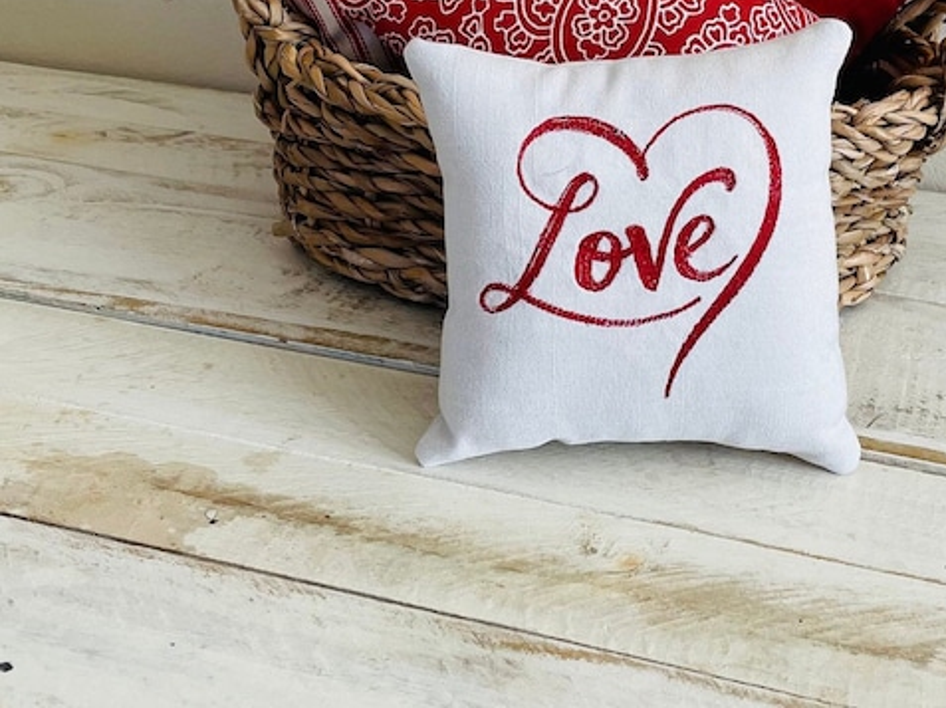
Camera-to-white pillow at pixel (639, 250) range (mm)? Answer in JSON.
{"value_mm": 707}

Between the white pillow at pixel (639, 250) and the woven basket at pixel (395, 167), what's the distance (mm)? Answer in JSON.
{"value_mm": 111}

The surface at (770, 492) is how far from the camera (mm)? Answer in JSON.
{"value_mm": 726}

Distance from the surface at (621, 379) to the surface at (770, 492) (mm)? Answer in JSON.
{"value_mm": 65}

How far is the woven basket at pixel (395, 167) from where the picture was taken (mm)? Answer in JSON.
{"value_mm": 775}

Roughly how far is the surface at (766, 338) from the surface at (330, 171) in the actual scene (mm)? Answer in JSON.
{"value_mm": 181}

Estimate depth: the surface at (621, 379). Answer in mm. Answer in JSON.
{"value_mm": 711}

